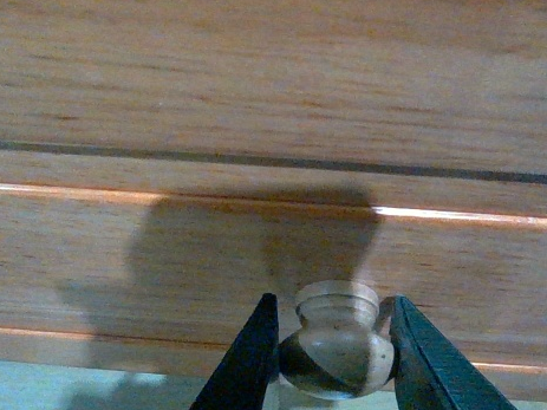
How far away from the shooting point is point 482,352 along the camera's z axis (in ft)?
0.41

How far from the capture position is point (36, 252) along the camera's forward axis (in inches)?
3.86

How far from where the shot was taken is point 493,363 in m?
0.13

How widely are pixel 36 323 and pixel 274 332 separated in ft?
0.28

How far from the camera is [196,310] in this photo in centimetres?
11.5

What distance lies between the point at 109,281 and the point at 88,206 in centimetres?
2.8

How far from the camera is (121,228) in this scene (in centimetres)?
8.8

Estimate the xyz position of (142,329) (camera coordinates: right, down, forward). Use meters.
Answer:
(-0.036, 0.034, 0.130)

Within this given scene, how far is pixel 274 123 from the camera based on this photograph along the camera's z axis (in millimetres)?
64

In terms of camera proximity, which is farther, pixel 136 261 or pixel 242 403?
pixel 136 261

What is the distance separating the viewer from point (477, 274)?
9.2 centimetres

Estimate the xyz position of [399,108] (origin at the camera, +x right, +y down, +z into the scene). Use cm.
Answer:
(1.6, -1.2, 6.0)

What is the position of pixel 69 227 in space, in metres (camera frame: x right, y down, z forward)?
(-0.038, 0.004, 0.089)

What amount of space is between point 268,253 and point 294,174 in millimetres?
23

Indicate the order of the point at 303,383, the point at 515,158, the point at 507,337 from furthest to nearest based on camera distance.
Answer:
the point at 507,337
the point at 303,383
the point at 515,158

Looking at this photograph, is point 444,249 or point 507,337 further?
point 507,337

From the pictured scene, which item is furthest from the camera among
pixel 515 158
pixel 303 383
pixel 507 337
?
pixel 507 337

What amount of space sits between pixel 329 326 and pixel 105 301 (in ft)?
0.19

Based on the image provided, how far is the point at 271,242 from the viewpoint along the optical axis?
0.289 ft

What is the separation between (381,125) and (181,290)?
0.06m

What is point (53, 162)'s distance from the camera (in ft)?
0.25

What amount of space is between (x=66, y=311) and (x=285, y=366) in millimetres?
65
